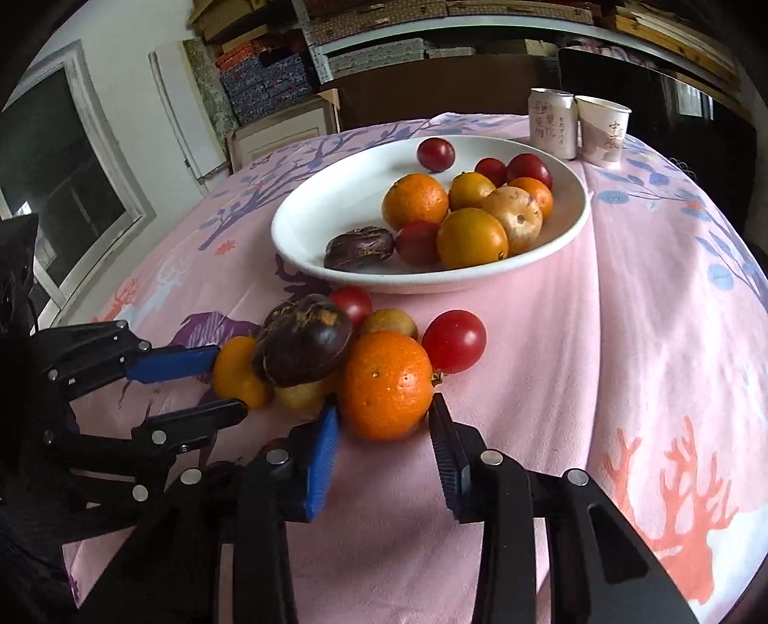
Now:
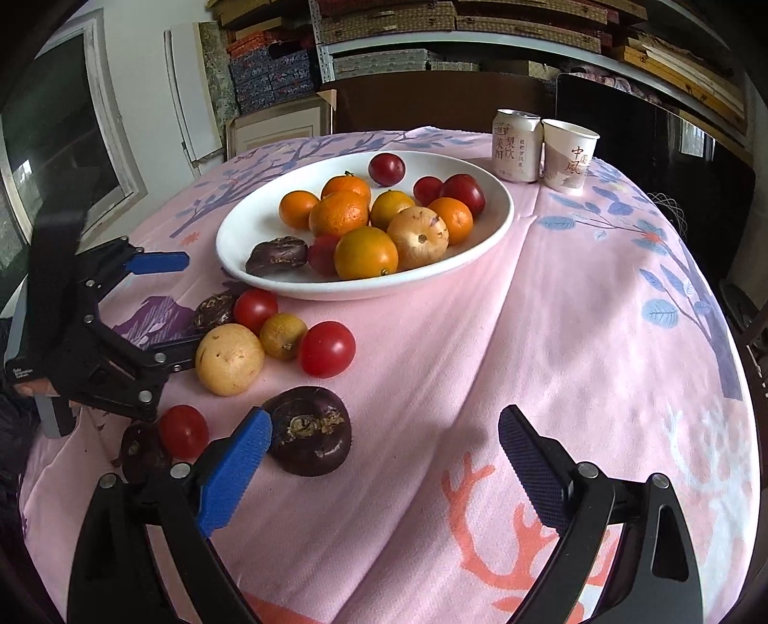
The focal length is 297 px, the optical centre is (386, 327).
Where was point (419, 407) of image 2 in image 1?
[565, 391]
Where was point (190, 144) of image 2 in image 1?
[193, 162]
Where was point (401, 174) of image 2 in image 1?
[452, 158]
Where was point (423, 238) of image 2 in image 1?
[521, 218]
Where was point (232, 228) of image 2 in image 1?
[287, 226]
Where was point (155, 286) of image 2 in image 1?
[193, 303]
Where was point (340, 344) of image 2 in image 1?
[472, 334]
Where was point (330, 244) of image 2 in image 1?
[422, 230]
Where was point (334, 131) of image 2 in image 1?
[343, 129]
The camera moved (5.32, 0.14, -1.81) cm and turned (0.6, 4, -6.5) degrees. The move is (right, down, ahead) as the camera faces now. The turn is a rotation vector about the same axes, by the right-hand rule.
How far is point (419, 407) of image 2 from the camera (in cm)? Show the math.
In image 1: (565, 391)
Lens distortion: too large to triangulate
Depth ≈ 14.0 cm
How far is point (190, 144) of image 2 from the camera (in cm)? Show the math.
In image 1: (193, 162)
Lens distortion: too large to triangulate
Depth ≈ 103.4 cm
